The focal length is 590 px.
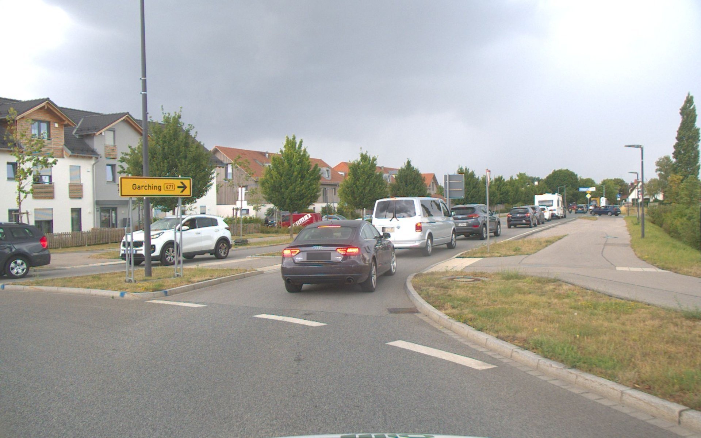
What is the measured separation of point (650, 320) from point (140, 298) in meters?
8.90

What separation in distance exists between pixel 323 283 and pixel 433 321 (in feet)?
10.4

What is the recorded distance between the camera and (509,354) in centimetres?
644

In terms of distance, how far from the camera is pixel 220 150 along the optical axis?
7558 centimetres

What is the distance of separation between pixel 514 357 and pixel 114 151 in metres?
44.4

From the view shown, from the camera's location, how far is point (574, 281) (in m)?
11.6

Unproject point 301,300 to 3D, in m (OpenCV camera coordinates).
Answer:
(-1.00, 1.49, 10.82)

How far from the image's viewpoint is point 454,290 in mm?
10737

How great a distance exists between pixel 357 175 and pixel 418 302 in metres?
42.6

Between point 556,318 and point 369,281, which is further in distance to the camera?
point 369,281

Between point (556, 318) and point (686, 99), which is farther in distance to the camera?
point (686, 99)

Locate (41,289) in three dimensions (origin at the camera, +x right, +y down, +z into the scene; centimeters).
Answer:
(-696, 157, 1304)

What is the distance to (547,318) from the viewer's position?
8.00 metres

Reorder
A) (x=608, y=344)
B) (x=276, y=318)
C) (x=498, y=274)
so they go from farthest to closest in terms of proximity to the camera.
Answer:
(x=498, y=274) → (x=276, y=318) → (x=608, y=344)

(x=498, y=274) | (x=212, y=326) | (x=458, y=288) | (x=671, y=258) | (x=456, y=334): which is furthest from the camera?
(x=671, y=258)

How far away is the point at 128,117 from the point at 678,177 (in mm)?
57963

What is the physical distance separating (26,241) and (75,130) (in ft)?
103

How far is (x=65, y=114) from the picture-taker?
133 ft

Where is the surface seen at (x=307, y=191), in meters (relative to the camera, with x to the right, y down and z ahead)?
(-3.39, -1.55, 40.72)

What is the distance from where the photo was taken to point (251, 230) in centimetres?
5480

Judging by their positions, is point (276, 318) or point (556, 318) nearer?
point (556, 318)

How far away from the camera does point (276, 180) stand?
40407 millimetres

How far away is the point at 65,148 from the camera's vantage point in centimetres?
4145
